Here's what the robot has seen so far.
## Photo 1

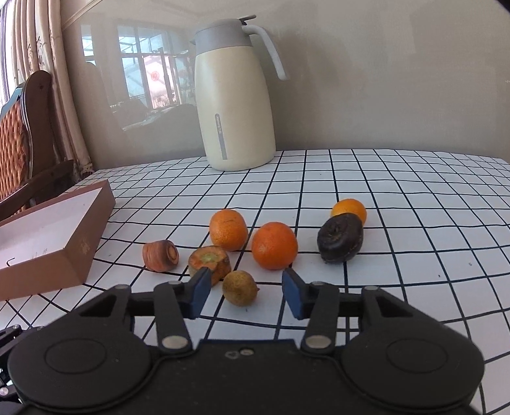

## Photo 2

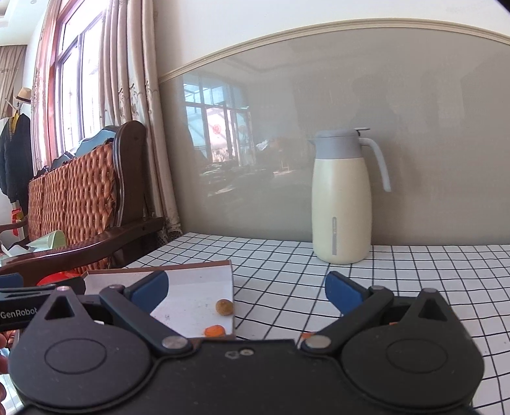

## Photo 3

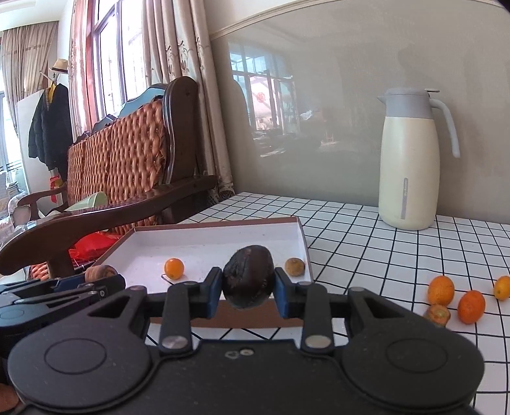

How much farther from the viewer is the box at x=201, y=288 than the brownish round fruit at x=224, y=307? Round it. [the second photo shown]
9cm.
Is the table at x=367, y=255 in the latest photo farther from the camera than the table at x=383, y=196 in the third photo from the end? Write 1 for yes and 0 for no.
1
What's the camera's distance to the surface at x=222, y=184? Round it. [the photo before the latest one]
73cm.
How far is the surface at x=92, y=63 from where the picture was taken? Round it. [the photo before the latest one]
112cm.
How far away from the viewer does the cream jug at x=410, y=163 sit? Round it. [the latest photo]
37cm.
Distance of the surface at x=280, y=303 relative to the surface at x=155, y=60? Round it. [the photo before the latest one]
84cm.
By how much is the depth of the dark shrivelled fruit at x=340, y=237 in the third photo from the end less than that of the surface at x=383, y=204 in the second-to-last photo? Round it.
35cm.
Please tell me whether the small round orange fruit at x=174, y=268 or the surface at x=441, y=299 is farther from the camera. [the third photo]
The small round orange fruit at x=174, y=268.
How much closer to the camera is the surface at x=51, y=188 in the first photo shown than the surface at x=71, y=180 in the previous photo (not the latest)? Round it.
32cm.
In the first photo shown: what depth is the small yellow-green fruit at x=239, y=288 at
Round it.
16cm.
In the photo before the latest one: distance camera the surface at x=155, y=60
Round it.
69cm.
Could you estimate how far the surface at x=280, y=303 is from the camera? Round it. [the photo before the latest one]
38cm.
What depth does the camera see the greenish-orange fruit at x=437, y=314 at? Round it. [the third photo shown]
19cm.
